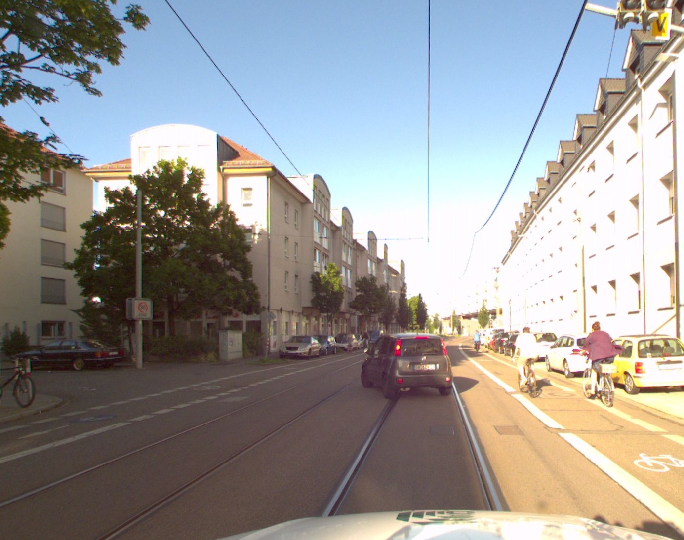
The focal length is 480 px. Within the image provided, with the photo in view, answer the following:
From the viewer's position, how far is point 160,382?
16.2 m

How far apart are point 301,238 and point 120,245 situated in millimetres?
17992

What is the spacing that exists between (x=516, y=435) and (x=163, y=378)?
13918 mm

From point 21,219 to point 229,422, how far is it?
1428 inches

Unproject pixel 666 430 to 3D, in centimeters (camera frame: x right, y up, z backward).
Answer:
(515, -248, -658)

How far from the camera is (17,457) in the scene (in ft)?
22.1

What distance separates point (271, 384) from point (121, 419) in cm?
567

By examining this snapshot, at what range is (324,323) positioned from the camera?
5061cm

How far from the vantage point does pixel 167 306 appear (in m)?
30.2

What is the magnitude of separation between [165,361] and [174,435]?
65.9 feet

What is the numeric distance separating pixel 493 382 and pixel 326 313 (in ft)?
92.9

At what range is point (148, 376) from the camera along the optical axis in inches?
739

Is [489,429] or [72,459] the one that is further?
[489,429]

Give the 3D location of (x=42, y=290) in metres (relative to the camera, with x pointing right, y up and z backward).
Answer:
(-21.05, -1.81, -39.32)

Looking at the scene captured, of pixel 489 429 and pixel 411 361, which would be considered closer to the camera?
pixel 489 429

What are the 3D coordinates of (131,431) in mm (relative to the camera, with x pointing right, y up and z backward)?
(-3268, -2582, -8147)

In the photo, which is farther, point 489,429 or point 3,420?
point 3,420

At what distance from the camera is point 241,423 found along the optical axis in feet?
27.6

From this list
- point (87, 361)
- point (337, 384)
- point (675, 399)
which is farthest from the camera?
point (87, 361)

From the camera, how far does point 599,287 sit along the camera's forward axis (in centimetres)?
2146

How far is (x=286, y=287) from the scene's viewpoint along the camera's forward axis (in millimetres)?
39556

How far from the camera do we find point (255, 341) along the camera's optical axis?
104 feet

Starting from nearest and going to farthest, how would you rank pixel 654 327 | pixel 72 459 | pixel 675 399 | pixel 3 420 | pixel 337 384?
pixel 72 459
pixel 675 399
pixel 3 420
pixel 337 384
pixel 654 327
